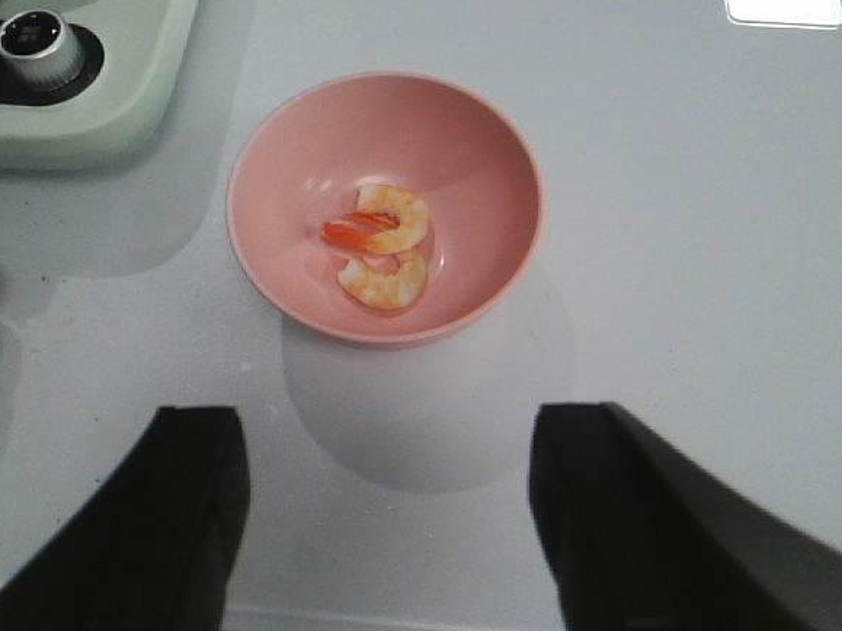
I'm about to grab the orange-pink shrimp at pixel column 394, row 210. How wide is it? -> 4.1 cm.
What is the distance between the camera and the pink bowl? -> 34.8 cm.
Checking: how far is the orange-pink shrimp at pixel column 394, row 210 from my camera right now? -> 35.1 cm.
